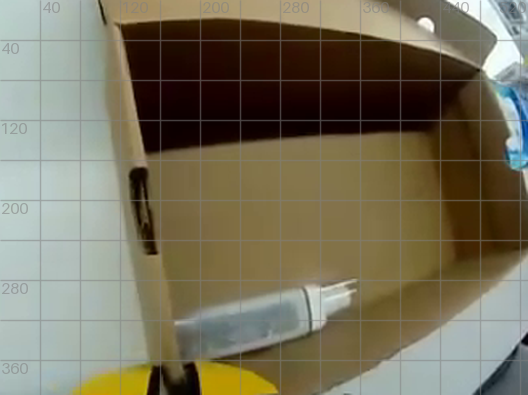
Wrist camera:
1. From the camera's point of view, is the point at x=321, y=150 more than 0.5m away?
No
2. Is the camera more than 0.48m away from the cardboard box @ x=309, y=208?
No
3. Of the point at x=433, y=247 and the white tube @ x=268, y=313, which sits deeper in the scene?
point at x=433, y=247
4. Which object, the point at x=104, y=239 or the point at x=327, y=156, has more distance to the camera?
point at x=327, y=156
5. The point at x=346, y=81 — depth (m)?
0.210
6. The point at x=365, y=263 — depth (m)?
0.237
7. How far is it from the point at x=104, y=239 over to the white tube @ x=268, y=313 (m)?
0.098
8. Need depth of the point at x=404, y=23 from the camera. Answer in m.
0.240
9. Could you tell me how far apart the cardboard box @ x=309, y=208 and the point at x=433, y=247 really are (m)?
0.136
